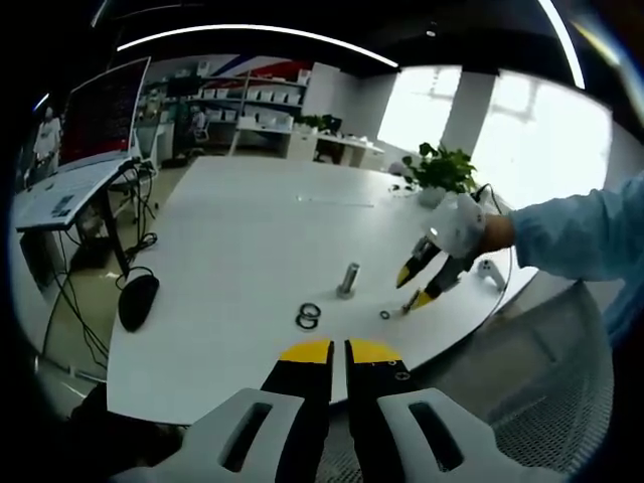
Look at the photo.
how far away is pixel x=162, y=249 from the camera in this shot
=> 36.5 cm
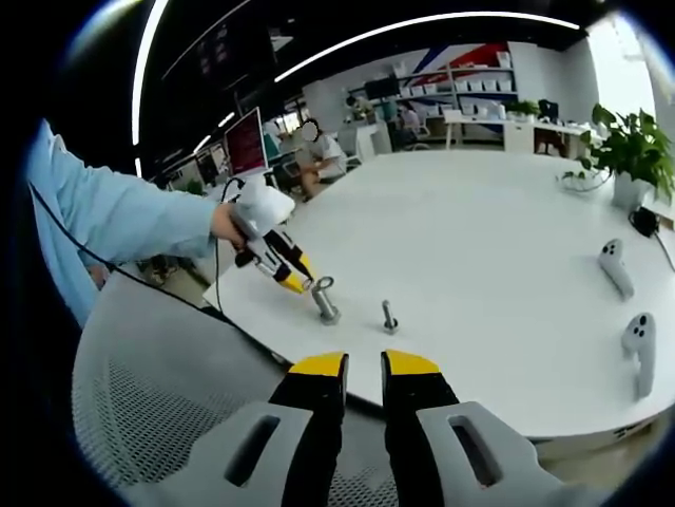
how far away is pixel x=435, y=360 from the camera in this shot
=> 24.5 cm
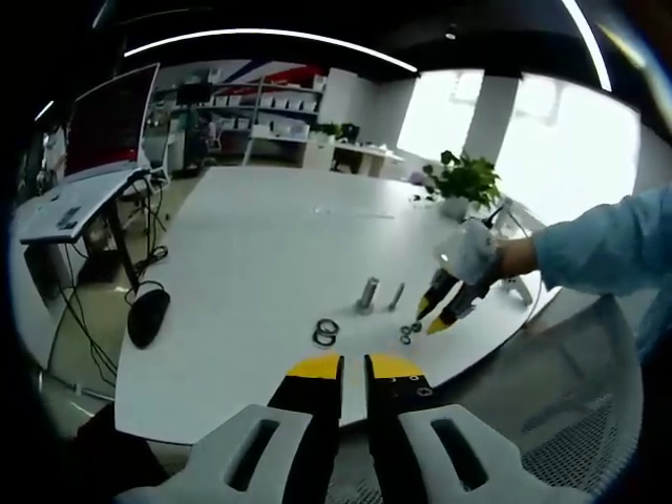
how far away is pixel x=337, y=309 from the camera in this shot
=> 39.2 cm
